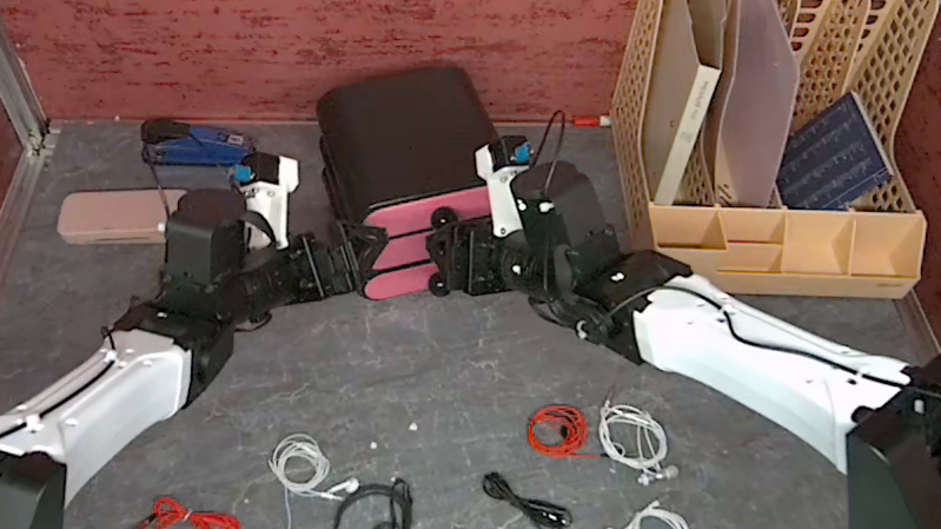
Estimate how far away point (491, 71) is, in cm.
120.4
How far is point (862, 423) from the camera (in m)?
0.485
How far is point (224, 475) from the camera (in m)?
0.907
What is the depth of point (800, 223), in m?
1.039
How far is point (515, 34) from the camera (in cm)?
115.0
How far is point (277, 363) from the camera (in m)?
0.991
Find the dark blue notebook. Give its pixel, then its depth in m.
(833, 158), 1.039 m
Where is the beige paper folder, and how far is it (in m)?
(697, 1), 1.053 m
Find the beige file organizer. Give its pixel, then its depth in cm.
(757, 110), 104.0 cm
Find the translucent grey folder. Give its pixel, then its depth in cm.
(755, 110), 104.5 cm
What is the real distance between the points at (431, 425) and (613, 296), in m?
0.369
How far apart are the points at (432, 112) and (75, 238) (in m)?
0.490
